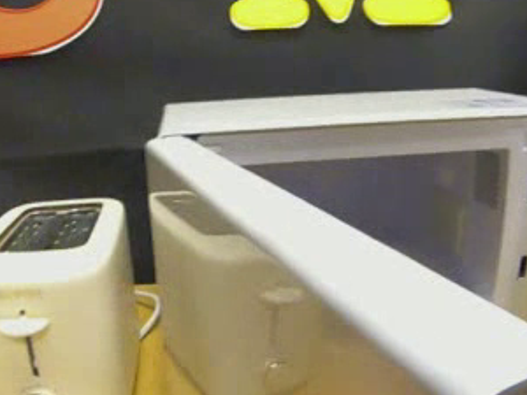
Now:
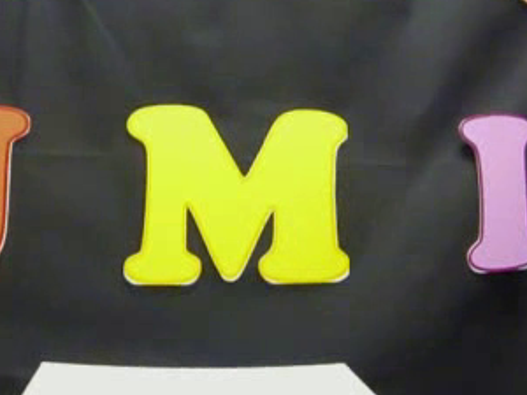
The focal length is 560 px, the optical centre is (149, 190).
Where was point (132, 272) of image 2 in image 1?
[239, 17]
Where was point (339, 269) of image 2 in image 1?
[442, 12]
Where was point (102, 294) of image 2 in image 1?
[209, 44]
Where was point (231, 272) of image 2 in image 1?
[338, 14]
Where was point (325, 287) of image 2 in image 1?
[431, 29]
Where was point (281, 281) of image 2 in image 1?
[388, 23]
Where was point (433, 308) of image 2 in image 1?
out of view
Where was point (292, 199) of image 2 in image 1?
out of view
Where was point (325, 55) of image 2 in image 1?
out of view
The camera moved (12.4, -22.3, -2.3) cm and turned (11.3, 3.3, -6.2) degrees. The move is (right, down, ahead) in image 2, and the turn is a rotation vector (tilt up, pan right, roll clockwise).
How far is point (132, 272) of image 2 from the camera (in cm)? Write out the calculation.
Same point in image 1: (239, 17)
Lens distortion: too large to triangulate
Depth ≈ 79.3 cm
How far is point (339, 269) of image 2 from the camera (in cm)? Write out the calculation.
Same point in image 1: (442, 12)
Lens distortion: too large to triangulate
Depth ≈ 81.4 cm
